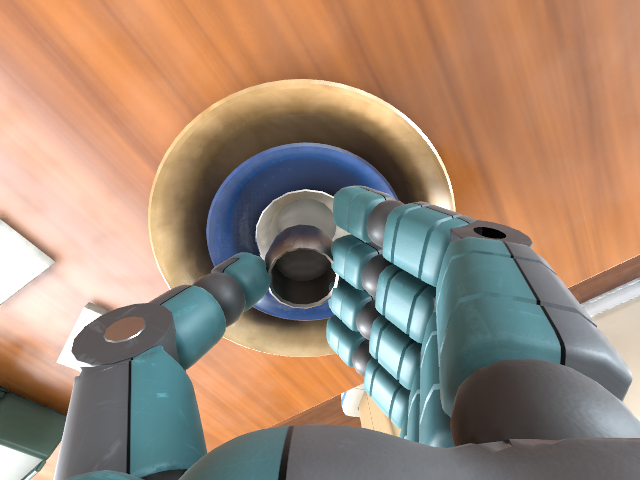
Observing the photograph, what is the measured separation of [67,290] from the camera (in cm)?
26.7

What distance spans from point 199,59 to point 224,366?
0.293 m

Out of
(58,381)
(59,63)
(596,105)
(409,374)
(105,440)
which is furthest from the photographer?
(58,381)

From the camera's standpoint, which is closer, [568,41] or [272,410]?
[568,41]

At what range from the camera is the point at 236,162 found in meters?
0.206

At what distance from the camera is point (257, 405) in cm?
35.4

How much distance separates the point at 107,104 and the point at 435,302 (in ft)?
0.801

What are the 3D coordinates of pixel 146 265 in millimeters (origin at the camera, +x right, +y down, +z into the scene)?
(-157, 23, 259)

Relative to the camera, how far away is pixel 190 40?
0.187m

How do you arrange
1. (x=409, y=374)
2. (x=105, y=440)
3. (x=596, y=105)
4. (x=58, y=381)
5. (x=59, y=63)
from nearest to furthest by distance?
1. (x=105, y=440)
2. (x=409, y=374)
3. (x=59, y=63)
4. (x=596, y=105)
5. (x=58, y=381)

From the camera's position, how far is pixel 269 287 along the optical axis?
166 mm

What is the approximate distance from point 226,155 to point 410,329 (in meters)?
0.162

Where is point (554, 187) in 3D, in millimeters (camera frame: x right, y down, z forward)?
(200, -45, 245)

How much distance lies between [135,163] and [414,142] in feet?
0.667

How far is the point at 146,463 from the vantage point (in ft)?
0.216

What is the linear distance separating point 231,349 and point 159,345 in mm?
227

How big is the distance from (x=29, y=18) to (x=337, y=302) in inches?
10.16

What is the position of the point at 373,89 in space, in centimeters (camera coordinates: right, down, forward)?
(3.8, -10.7, 20.5)

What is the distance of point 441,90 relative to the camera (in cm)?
20.7

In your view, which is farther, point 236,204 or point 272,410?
point 272,410

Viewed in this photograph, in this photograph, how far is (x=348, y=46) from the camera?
0.632 feet

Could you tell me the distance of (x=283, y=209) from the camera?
22.5 centimetres
